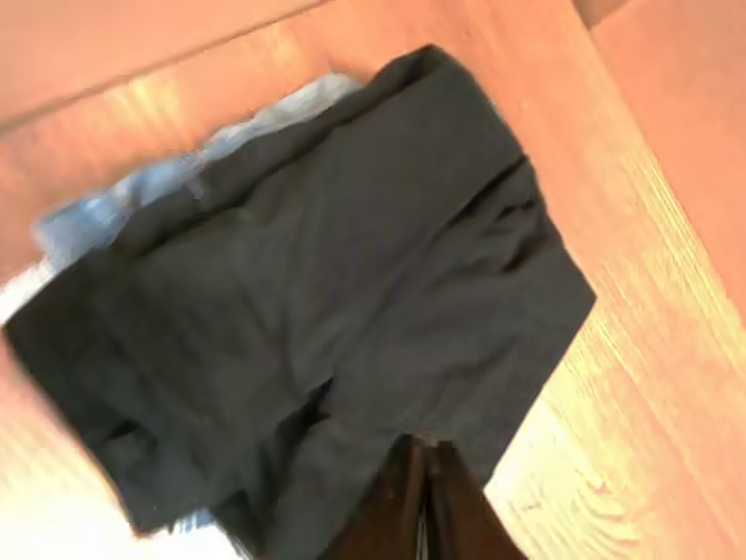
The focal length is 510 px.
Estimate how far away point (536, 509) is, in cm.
42.7
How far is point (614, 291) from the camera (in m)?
0.487
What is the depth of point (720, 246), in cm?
52.8
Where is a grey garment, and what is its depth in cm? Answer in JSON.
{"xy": [80, 227], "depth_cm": 27.5}
